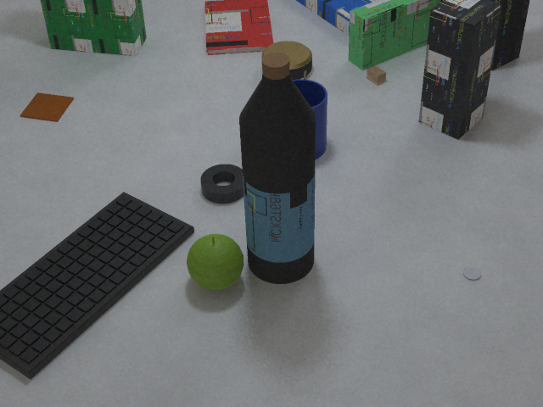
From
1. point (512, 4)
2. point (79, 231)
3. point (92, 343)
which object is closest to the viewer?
point (92, 343)

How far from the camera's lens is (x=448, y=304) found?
110.2 centimetres

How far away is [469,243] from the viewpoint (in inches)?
46.52

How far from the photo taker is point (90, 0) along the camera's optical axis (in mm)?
1488

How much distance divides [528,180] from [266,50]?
48.9 centimetres

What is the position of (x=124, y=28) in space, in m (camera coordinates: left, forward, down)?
(0.253, 1.513, -0.301)

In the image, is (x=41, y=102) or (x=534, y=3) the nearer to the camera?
(x=41, y=102)

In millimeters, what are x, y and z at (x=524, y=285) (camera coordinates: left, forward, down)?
(-323, 1123, 104)

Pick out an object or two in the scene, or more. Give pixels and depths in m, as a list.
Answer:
- tile (47, 107): 1.434 m

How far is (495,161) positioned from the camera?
51.51 inches

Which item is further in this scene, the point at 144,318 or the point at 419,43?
the point at 419,43

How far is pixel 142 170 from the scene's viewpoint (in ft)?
4.312

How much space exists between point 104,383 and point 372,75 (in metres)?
0.706

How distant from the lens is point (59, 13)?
4.981ft

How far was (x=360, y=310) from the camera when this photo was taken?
1.099 m

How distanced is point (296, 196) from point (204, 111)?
427 millimetres

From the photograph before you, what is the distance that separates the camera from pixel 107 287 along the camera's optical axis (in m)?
1.115

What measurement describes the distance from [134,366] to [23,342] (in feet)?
0.455
